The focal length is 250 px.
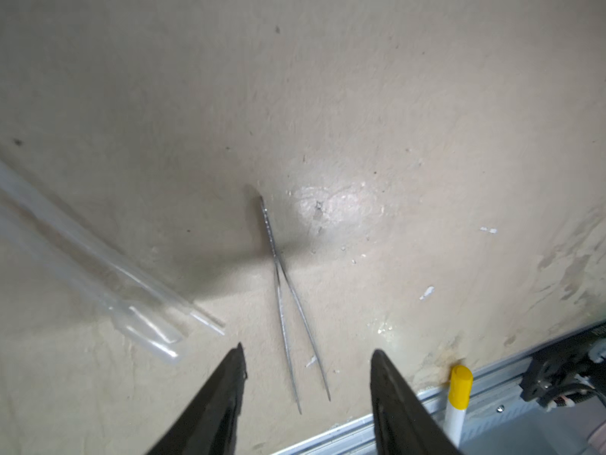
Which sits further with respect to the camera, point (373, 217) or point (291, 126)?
point (373, 217)

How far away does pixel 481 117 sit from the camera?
11.3 centimetres

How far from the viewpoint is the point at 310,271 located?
12.4 centimetres

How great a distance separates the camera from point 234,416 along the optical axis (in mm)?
87

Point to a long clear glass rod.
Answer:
(92, 244)

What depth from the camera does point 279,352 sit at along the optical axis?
5.63 inches

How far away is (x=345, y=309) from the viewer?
143 mm

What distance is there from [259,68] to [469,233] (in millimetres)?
138

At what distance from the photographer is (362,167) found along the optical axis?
0.107 m

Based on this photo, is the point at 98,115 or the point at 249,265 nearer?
the point at 98,115

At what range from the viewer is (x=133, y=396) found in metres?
0.127

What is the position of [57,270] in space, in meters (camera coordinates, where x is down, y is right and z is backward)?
(0.014, -0.086, -0.091)

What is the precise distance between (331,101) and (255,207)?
0.047 metres

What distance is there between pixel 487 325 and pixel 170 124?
244 mm

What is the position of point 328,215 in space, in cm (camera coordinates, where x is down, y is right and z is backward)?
(-0.5, 1.1, -11.2)

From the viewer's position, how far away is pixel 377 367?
0.283 ft

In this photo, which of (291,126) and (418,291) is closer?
(291,126)
